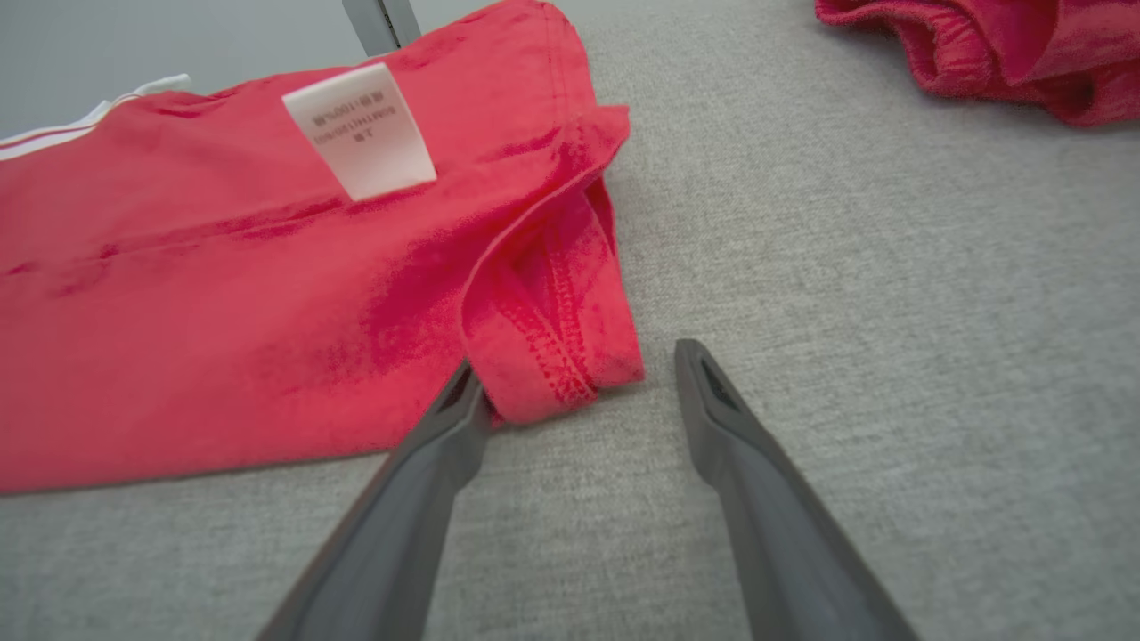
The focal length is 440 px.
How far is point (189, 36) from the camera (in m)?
0.510
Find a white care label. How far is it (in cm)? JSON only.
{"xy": [350, 112], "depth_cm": 10.9}
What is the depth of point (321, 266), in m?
0.121
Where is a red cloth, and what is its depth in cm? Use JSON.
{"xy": [247, 314], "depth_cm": 11.8}
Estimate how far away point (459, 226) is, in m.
0.112
